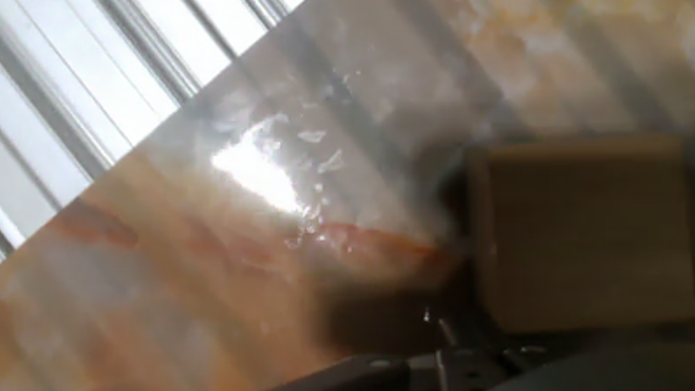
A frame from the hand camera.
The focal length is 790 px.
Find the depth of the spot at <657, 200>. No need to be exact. 10 in
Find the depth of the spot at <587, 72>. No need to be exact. 12 in
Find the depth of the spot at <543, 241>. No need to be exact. 10 in
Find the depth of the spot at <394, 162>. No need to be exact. 12 in
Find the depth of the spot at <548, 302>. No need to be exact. 10 in
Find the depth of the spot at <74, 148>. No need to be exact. 12 in
